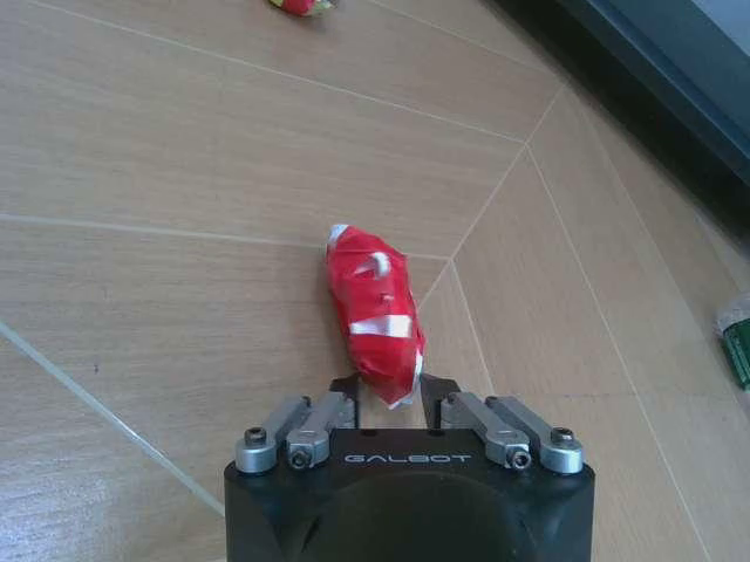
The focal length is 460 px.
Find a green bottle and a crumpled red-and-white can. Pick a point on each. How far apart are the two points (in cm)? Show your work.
Green bottle: pixel (736, 345), depth ≈ 40.6 cm
Crumpled red-and-white can: pixel (375, 305), depth ≈ 20.8 cm
Offset across the image ≈ 33.1 cm
Depth offset = 40.6 - 20.8 = 19.8 cm
Straight-line distance = sqrt(offset across the image^2 + depth offset^2) = sqrt(33.1^2 + 19.8^2) = 38.6 cm
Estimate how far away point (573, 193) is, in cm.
43.0
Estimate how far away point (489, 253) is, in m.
0.329
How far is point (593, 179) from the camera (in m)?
0.462
